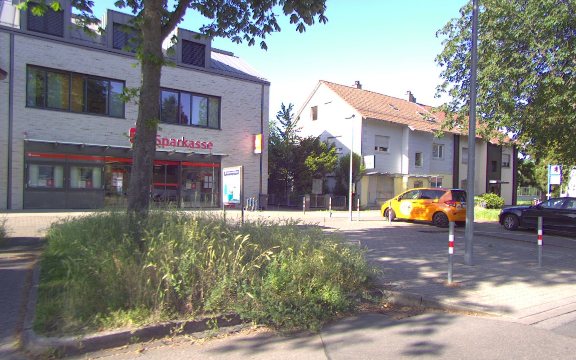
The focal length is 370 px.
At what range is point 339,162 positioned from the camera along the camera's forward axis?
28981mm

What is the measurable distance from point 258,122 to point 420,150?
50.7ft

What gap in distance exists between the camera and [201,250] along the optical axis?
16.0ft

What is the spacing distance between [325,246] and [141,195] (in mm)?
3261

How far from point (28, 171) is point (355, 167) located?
66.7 feet

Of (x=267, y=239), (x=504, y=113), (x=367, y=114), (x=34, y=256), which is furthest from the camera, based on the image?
(x=367, y=114)

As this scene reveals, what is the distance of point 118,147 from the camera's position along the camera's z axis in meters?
17.8

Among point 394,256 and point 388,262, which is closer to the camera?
point 388,262

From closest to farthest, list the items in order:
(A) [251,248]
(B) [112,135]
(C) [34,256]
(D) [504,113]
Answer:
(A) [251,248] < (C) [34,256] < (B) [112,135] < (D) [504,113]

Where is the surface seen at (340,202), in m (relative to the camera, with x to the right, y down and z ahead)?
(3.99, 1.68, 28.84)

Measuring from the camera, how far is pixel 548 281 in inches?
261

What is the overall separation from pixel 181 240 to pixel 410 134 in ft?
94.2

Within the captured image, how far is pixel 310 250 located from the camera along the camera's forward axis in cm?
544

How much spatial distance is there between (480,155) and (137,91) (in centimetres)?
3797

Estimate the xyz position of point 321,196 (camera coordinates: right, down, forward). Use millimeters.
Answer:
(2287, 1117, 25891)

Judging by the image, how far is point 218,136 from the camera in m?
21.1

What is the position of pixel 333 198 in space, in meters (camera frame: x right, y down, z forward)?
(3.51, 1.42, 29.28)

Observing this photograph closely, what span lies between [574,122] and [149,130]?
22.7m

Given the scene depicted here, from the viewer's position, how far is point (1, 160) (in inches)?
593

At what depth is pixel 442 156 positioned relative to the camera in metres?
34.3

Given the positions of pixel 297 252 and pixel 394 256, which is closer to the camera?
pixel 297 252

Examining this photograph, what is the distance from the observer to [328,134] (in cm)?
3075

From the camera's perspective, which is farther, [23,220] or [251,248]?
[23,220]
